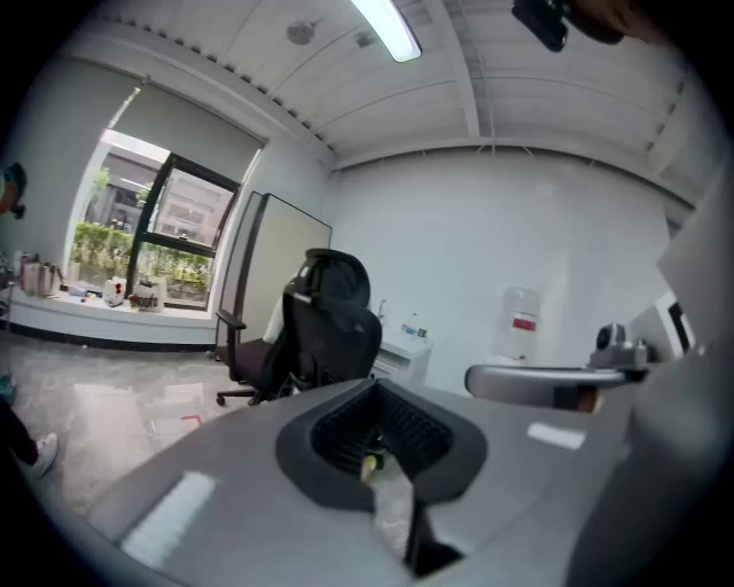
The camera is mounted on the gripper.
[request] If you stretched a string from the dispenser @ (521,328) straight to the spot at pixel (372,193), how long would it be?
[reply] About 1782 mm apart.
[request] distance from camera to the dispenser @ (521,328)?
[reply] About 962 mm from the camera.
[request] Which of these two is further from the camera: the spot at pixel (489,266), the spot at pixel (381,226)?
[reply] My answer is the spot at pixel (381,226).
[request] Need depth of the spot at pixel (271,167) from the camera.
[reply] About 1271 mm.
[request] Work out whether the spot at pixel (335,240) or the spot at pixel (487,291) is the more distant one.
[reply] The spot at pixel (335,240) is further away.
